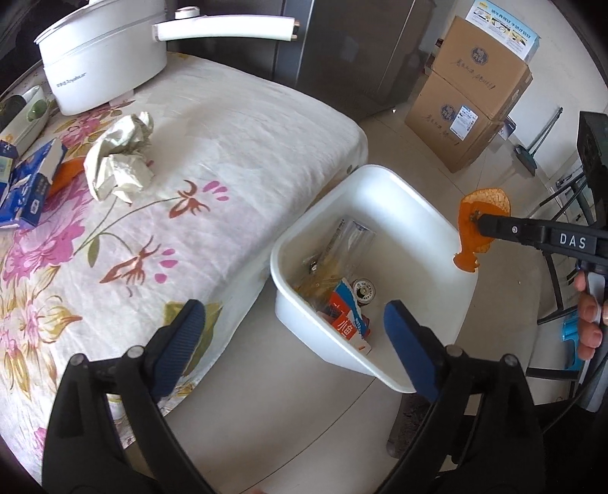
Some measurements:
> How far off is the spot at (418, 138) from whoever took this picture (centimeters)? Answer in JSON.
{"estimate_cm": 83.2}
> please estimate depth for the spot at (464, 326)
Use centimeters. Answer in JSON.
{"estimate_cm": 48.8}
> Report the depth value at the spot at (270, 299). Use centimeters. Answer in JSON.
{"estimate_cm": 44.5}
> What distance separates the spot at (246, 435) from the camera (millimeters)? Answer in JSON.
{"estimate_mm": 317}
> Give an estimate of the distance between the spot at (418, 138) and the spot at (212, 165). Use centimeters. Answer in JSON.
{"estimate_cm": 95.5}
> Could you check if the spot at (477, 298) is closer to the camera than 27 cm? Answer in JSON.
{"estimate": false}
